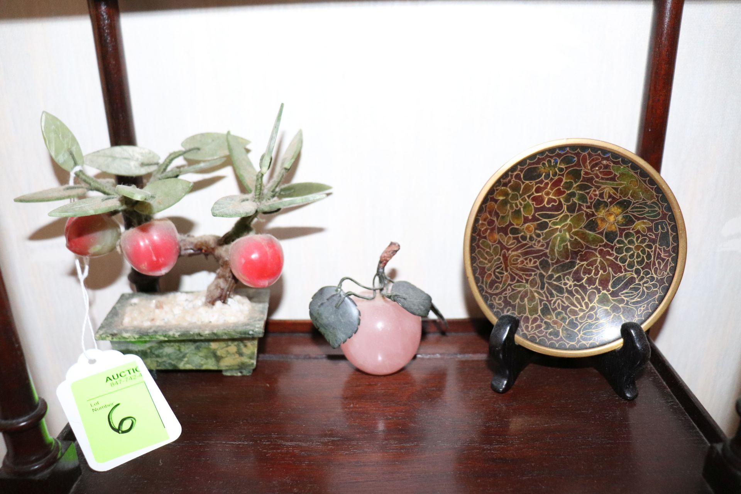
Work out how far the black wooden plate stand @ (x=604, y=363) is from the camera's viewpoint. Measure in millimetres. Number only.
368
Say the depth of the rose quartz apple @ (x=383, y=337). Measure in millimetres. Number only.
357
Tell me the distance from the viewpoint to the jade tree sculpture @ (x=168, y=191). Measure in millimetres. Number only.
339
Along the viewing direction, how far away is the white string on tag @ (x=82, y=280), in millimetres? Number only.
351
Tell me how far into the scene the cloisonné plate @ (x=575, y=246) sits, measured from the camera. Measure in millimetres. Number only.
374
